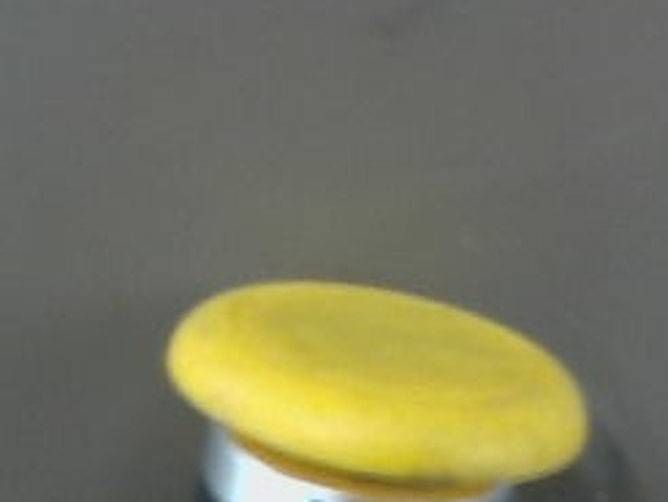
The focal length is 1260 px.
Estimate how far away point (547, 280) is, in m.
0.14
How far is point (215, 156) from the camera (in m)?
0.13
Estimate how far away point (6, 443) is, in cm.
13.7
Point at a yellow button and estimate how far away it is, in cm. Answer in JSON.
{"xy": [359, 381], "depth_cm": 10.6}
